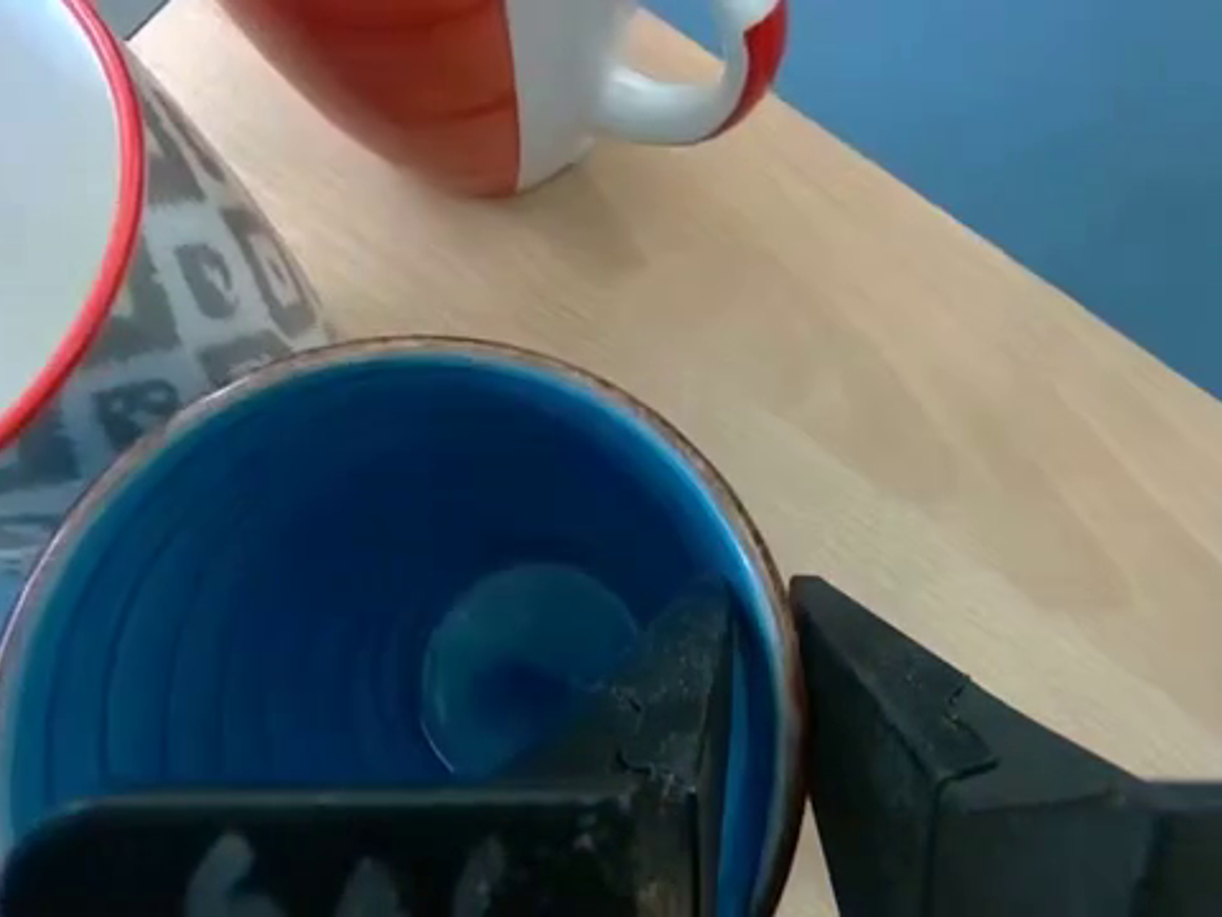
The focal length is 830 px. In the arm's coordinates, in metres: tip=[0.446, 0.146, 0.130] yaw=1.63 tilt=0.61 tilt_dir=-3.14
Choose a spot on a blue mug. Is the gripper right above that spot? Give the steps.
Blue mug: at (360, 638)
Spot straight below the gripper: (713, 645)
Gap right in the image ≈ -0.065 m
Gap up in the image ≈ -0.001 m
Image right, in the arm's axes = (cos(yaw), sin(yaw)) = (cos(1.63), sin(1.63)) = (-0.059, 0.998)
Image up, in the arm's axes = (-sin(yaw), cos(yaw)) = (-0.998, -0.059)
Move = gap right · image right + gap up · image up = -0.065 · (-0.059, 0.998) + (-0.001) · (-0.998, -0.059) = (0.005, -0.065) m
Goal = tip + move = (0.446, 0.146) + (0.005, -0.065) = (0.451, 0.081) m
Distance to move = √(0.005² + (-0.065)²) = 0.065 m
Lined up (within 0.02 m)? 0.065 ≥ 0.02, so no
